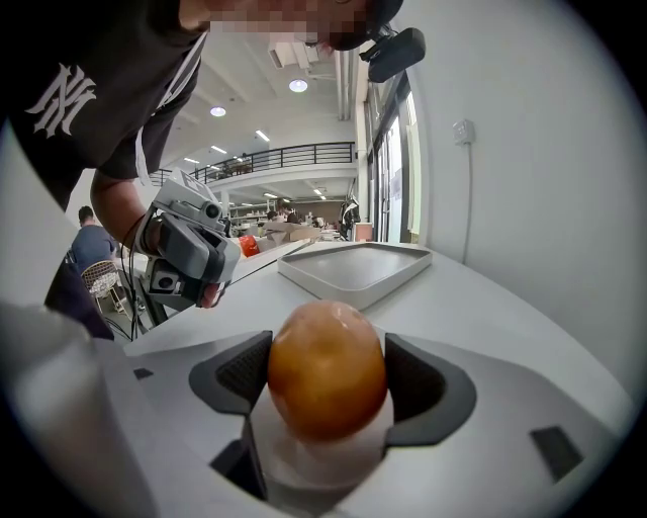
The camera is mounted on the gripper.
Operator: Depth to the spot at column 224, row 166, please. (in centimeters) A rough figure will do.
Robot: 470
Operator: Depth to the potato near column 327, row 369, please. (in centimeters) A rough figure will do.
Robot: 7
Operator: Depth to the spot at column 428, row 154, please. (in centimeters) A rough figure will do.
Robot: 65
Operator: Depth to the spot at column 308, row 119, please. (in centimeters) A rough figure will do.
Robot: 401
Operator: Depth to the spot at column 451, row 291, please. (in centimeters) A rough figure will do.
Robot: 26
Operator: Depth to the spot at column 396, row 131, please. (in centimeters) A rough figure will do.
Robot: 173
